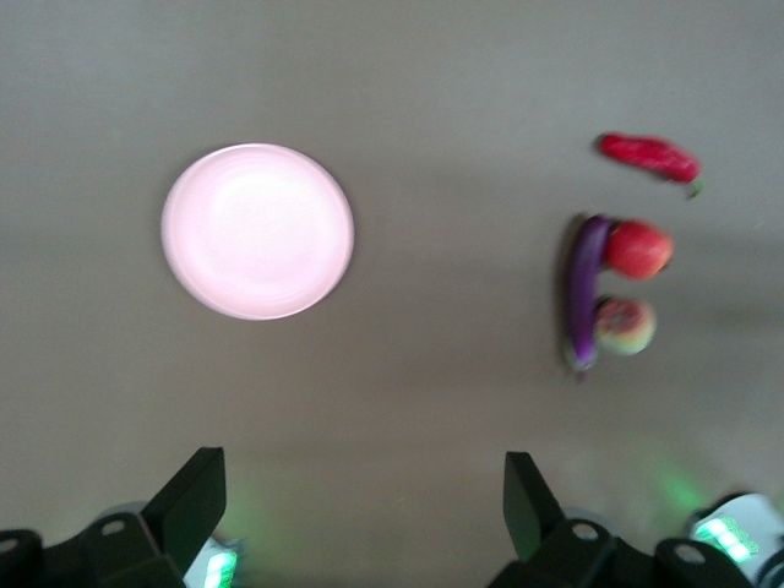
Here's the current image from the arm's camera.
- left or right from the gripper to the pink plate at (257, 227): left
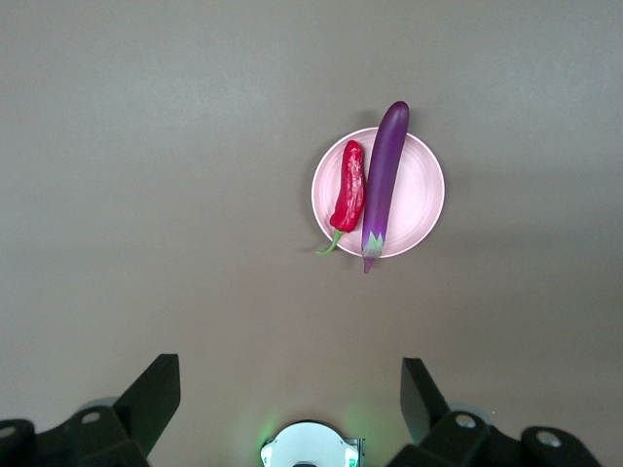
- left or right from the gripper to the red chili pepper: right
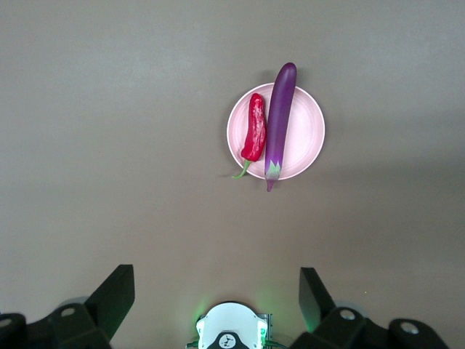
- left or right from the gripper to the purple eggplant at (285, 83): right
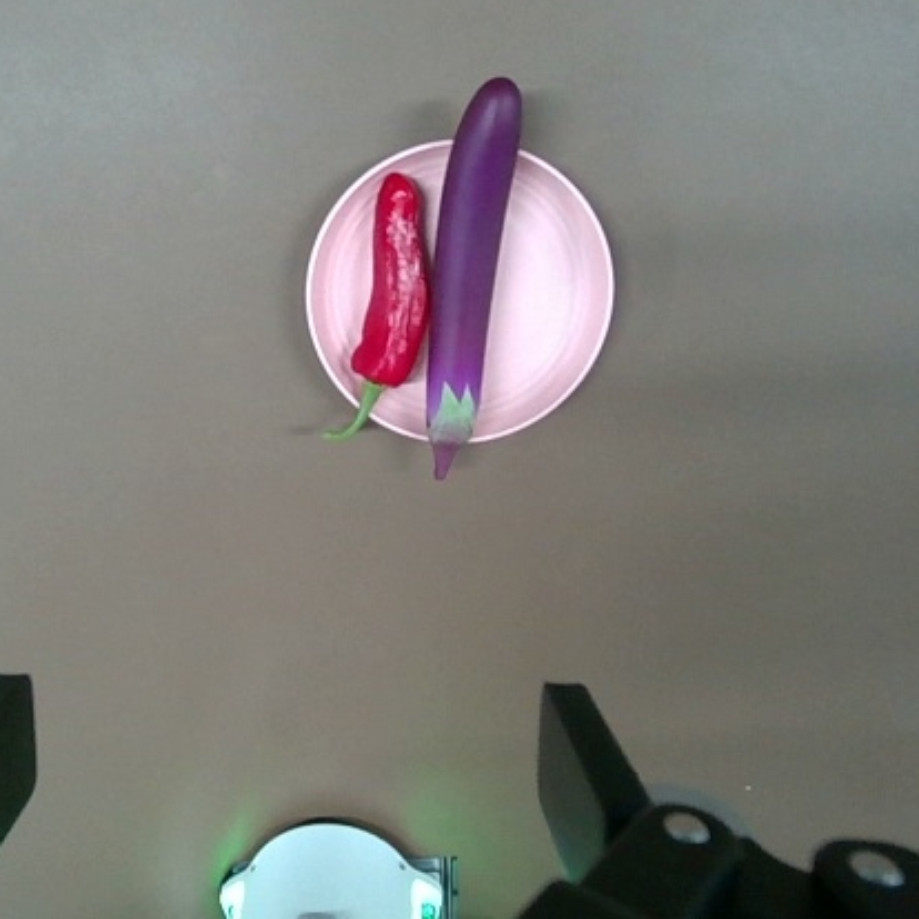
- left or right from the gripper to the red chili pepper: right
